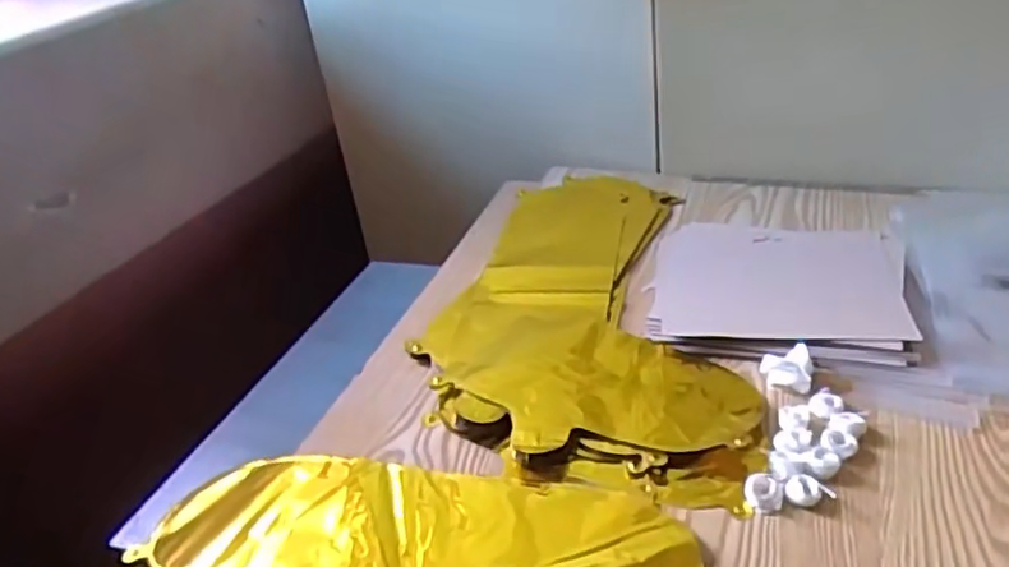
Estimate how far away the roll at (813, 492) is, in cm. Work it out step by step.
Endpoints: (784, 493), (835, 494)
Real span ≈ 3.2 cm
Span in pixels = √((835 − 784)² + (494 − 493)²) = 51 px
Focal length ≈ 790 px
Depth = focal length × real span / span in pixels = 790 × 3.2 / 51 = 49.6 cm
